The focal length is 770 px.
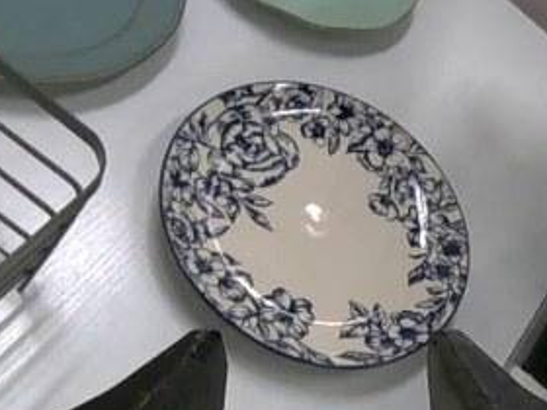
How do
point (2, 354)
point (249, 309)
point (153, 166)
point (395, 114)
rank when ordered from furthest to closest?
1. point (395, 114)
2. point (153, 166)
3. point (249, 309)
4. point (2, 354)

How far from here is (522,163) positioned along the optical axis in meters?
0.622

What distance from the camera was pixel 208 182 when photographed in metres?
0.499

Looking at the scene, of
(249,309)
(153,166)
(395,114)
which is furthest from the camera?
(395,114)

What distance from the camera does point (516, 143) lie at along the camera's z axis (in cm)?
63.1

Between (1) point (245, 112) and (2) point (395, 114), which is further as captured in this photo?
(2) point (395, 114)

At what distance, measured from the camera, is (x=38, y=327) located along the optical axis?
16.69 inches

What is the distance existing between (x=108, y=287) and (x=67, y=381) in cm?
6.1

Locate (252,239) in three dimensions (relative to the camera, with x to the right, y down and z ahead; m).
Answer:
(-0.012, 0.022, 0.487)

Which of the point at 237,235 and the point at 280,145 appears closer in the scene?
the point at 237,235

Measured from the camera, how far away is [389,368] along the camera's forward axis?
477 mm

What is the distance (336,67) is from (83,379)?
1.041 ft

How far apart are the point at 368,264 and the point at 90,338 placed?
18.4cm

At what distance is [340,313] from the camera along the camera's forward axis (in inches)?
18.82

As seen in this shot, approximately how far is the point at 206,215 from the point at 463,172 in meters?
0.221

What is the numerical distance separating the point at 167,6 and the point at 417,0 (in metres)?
0.244

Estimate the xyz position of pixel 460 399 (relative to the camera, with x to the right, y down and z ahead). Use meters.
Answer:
(0.027, 0.028, 0.105)

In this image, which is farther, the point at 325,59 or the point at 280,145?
the point at 325,59

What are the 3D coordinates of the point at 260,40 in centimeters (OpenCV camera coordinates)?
(-0.8, -12.5, 59.6)

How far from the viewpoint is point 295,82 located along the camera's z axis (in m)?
0.550

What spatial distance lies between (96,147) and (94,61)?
0.168 meters

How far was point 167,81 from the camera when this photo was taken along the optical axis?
1.785 ft

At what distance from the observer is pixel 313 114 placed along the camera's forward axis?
55.3 centimetres
